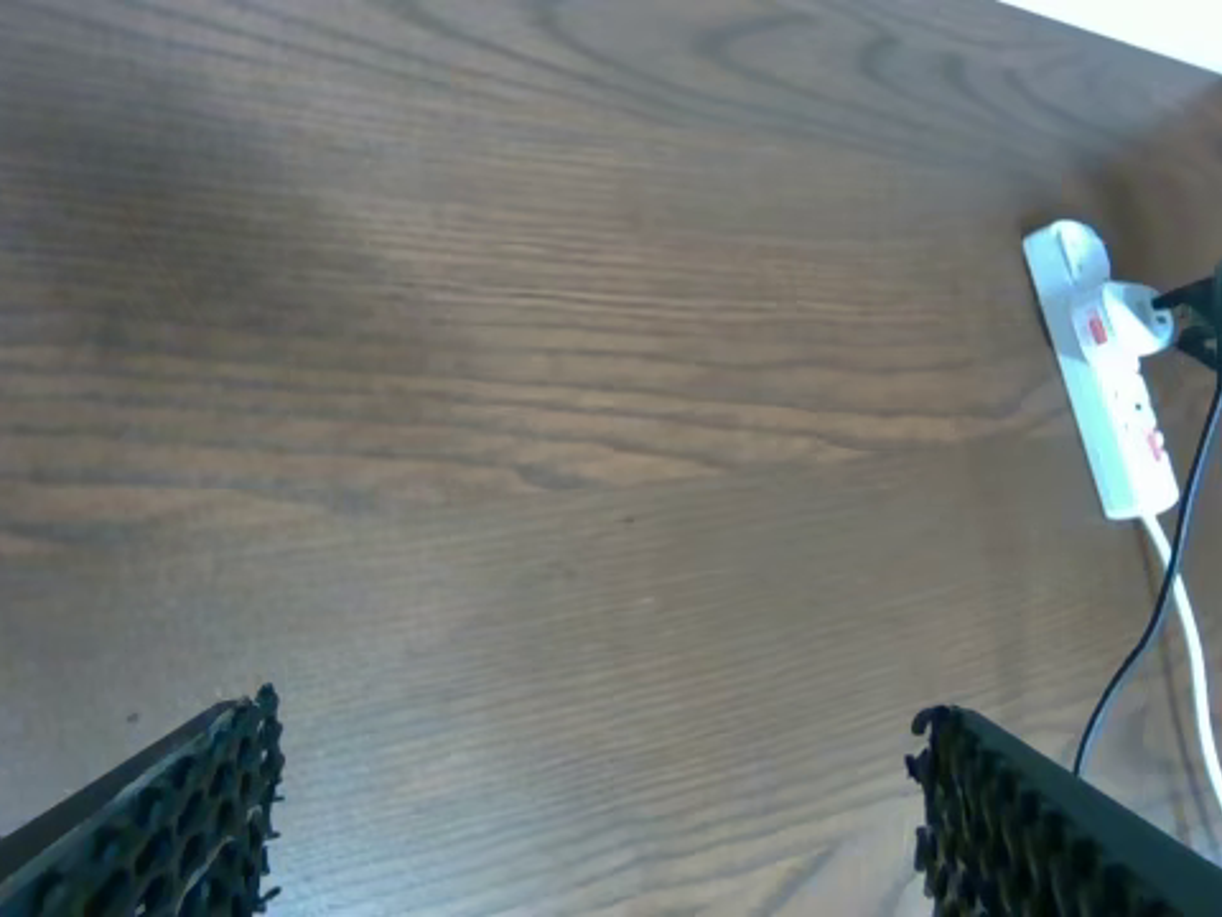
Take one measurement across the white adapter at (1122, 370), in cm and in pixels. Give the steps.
Real size ≈ 20.3 cm
Endpoints: (1077, 222), (1166, 509)
Size in the image = √((1166 − 1077)² + (509 − 222)²) = 300 px
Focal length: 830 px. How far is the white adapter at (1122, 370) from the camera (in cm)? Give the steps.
Depth = focal length × real size / size in the image = 830 × 20.3 / 300 = 56.2 cm
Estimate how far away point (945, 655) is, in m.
0.446
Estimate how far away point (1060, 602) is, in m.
0.504
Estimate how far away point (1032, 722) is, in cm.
46.6
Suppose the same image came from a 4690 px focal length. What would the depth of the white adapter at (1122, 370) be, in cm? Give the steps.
Depth = focal length × real size / size in the image = 4690 × 20.3 / 300 = 317.4 cm
